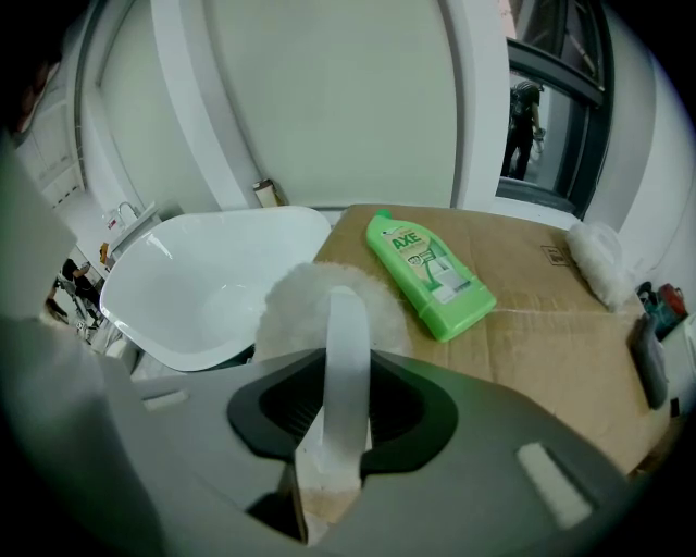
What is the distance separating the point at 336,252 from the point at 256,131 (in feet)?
2.255

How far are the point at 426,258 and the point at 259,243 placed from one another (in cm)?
67.7

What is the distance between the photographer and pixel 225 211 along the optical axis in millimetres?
687

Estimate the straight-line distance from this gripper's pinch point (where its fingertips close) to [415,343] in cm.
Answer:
10.2

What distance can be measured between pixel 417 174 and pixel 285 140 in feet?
1.696

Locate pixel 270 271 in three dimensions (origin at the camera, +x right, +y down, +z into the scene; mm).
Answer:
(-358, -11, 714)

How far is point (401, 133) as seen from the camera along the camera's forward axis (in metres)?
0.426

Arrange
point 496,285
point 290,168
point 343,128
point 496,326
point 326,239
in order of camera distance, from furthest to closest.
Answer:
point 290,168 > point 343,128 > point 326,239 > point 496,285 > point 496,326

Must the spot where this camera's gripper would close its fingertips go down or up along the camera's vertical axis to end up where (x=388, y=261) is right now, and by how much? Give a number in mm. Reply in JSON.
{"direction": "up", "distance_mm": 69}

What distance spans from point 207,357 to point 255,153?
76.9 cm

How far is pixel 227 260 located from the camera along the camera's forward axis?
2.464 feet

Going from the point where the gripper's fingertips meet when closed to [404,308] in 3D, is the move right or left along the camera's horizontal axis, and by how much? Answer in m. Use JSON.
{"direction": "right", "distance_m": 0.075}

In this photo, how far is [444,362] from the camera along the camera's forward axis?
145 millimetres

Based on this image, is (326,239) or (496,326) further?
(326,239)

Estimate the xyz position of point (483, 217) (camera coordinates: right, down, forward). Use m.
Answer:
(0.283, -0.119, 0.277)

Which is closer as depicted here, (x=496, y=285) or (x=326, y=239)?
(x=496, y=285)

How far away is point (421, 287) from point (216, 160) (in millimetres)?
848

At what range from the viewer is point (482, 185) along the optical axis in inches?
13.73

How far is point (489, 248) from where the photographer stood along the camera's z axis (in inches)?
8.95

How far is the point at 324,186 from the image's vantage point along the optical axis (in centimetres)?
63.4

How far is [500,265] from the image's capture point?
0.202 meters

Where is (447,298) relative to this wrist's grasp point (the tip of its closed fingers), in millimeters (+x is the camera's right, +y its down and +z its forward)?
(109, -27, 47)

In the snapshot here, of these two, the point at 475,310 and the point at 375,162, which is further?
the point at 375,162

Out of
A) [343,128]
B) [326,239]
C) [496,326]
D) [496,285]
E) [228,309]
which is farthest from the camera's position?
[228,309]

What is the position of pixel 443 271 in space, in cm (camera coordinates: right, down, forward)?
(10.9, -0.3, 17.3)

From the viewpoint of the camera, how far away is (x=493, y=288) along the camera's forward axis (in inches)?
7.19

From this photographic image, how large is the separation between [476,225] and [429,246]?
0.168 meters
